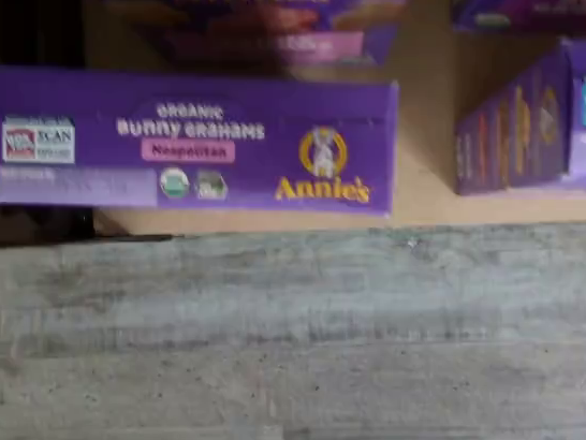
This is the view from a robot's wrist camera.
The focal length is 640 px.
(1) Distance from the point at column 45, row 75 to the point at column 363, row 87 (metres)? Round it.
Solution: 0.11 meters
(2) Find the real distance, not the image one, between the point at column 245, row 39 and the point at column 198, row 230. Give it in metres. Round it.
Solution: 0.14 meters
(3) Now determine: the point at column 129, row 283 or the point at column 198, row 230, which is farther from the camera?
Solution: the point at column 129, row 283
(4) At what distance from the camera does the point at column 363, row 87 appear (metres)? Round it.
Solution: 0.22 meters
